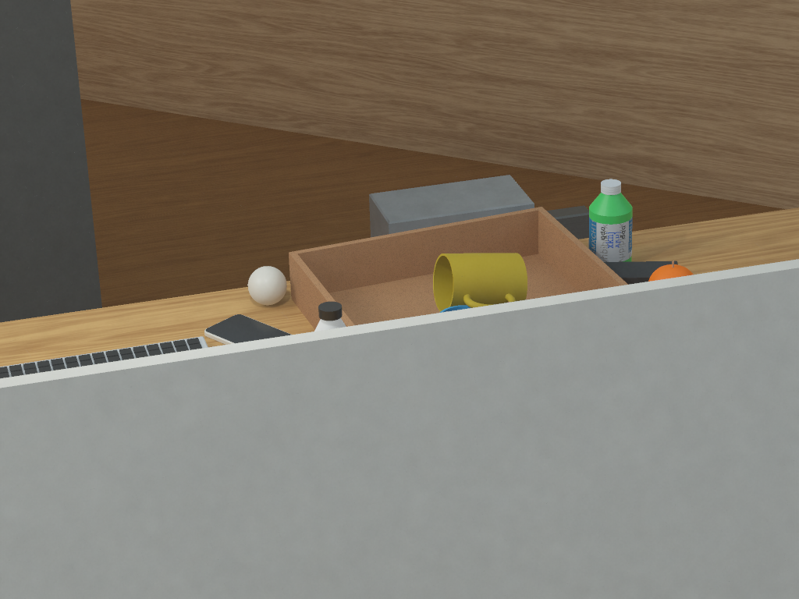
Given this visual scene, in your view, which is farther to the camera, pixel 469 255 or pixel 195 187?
pixel 195 187

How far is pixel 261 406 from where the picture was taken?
2.194 metres

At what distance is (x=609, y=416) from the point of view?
2.310 meters

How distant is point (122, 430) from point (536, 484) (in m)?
0.458

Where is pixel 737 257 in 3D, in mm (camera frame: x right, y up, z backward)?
(508, 63, -3246)

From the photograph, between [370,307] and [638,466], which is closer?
[638,466]

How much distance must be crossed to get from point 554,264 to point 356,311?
0.319 m

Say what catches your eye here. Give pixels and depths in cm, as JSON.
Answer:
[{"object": "ball", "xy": [267, 285], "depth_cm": 311.8}, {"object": "mug", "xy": [479, 279], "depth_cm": 294.6}]

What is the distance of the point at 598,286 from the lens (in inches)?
121.23

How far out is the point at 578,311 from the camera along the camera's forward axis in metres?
2.246

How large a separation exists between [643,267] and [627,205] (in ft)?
0.320

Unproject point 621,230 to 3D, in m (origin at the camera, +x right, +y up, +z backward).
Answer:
(0.327, 0.102, -3.189)

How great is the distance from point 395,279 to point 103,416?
110.3 cm

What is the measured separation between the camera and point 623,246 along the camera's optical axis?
3202 millimetres

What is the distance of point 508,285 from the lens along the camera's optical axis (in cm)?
295.9

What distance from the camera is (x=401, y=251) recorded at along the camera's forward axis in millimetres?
3190

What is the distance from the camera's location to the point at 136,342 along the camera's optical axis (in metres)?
3.059

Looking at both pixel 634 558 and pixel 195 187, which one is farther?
pixel 195 187
